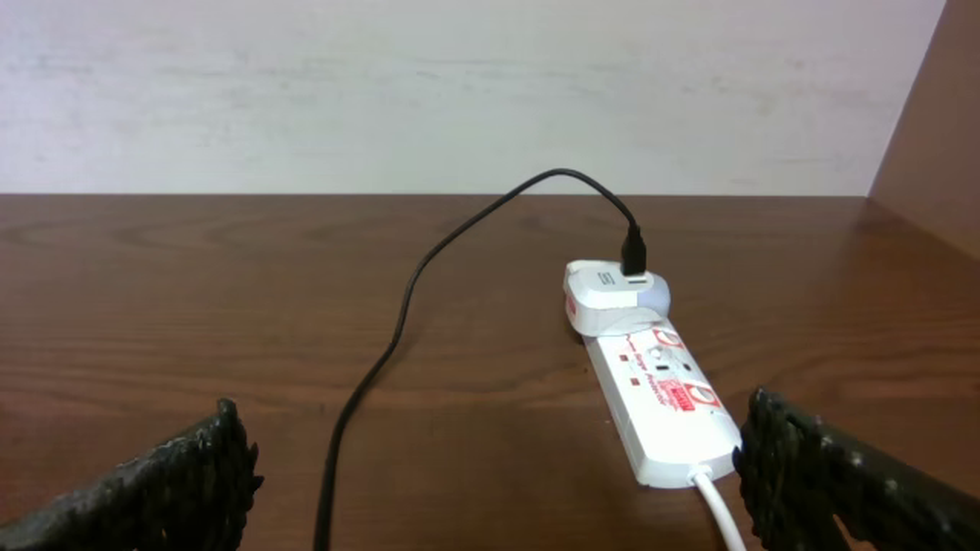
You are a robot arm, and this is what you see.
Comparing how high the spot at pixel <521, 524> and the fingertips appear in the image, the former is lower.
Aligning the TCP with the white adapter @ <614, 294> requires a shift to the right.
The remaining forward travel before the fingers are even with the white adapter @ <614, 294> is 9 in.
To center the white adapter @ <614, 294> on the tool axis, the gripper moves 3 in to the right and 3 in down.
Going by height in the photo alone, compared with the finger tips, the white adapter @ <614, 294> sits higher.
